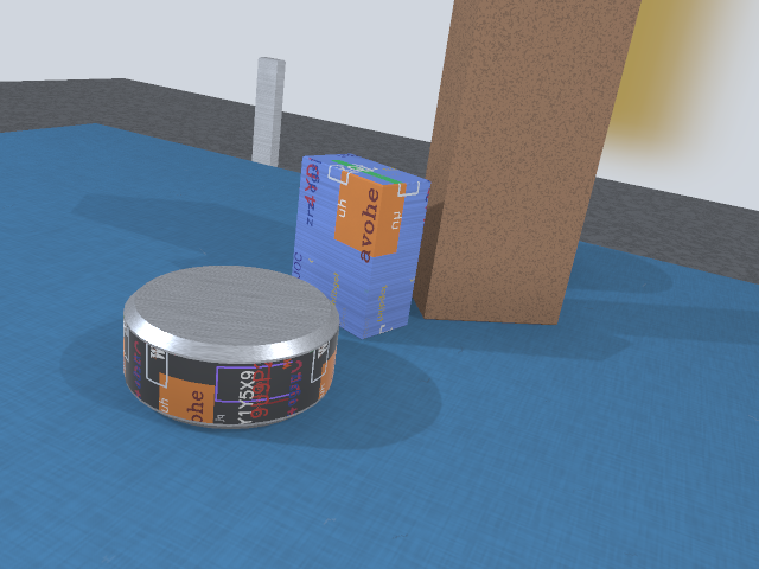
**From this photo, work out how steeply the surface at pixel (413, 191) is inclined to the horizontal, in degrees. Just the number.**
90

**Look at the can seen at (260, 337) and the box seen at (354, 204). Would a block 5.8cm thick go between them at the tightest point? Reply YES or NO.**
NO

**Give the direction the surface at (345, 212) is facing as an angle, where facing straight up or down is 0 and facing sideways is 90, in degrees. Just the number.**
90

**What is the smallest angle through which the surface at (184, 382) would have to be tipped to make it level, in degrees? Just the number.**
90

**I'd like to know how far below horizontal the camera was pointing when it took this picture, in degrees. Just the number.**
22

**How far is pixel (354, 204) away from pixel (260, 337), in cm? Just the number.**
9.7

